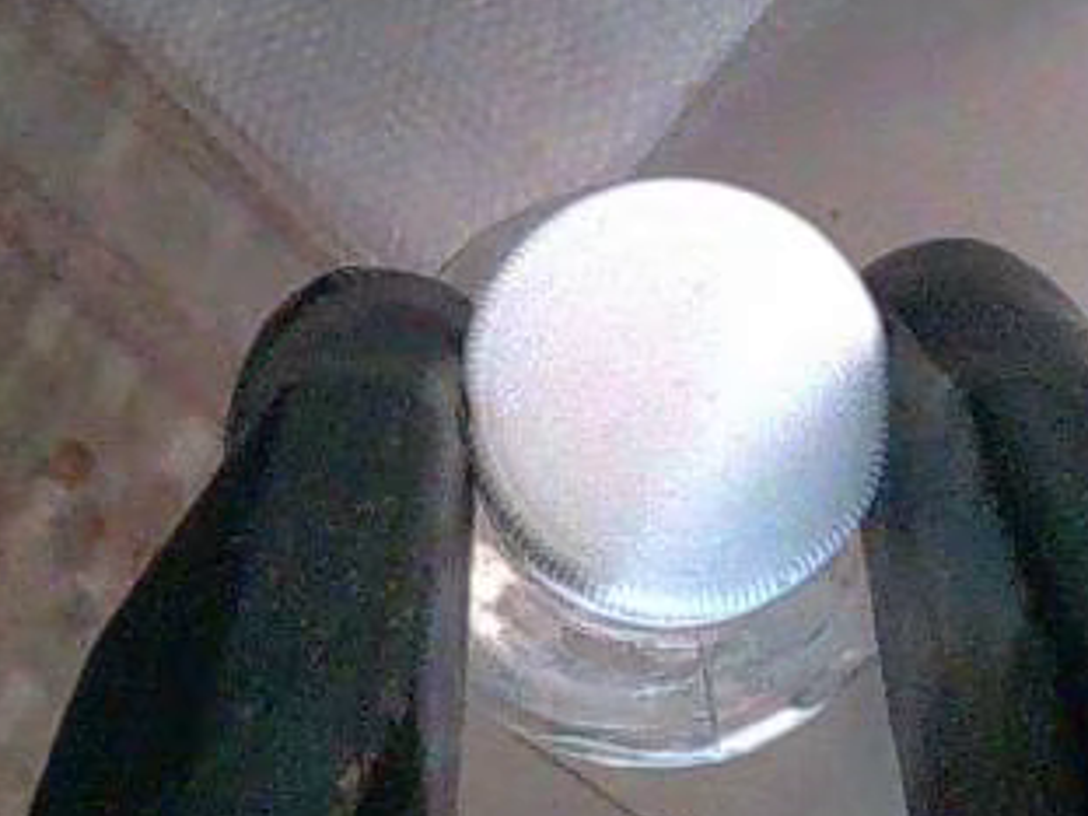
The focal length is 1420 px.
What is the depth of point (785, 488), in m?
0.085
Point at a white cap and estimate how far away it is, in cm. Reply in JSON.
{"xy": [673, 344], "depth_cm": 8.7}
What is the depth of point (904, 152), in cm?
63.7
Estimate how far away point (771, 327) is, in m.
0.086
